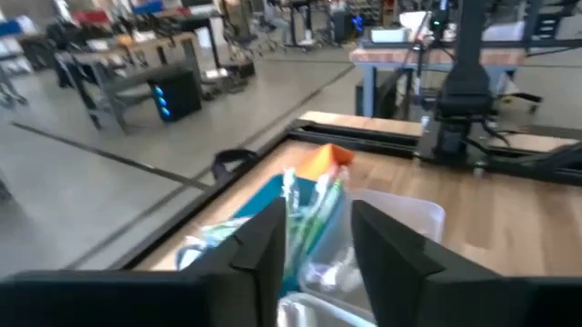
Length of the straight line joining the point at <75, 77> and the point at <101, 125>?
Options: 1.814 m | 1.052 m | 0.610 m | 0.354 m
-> 0.610 m
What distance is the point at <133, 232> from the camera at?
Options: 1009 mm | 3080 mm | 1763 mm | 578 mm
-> 1763 mm
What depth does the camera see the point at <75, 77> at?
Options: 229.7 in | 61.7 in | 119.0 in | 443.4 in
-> 119.0 in
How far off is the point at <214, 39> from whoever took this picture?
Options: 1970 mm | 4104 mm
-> 4104 mm
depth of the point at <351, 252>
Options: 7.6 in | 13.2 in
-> 13.2 in
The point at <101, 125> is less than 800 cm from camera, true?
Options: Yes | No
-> Yes
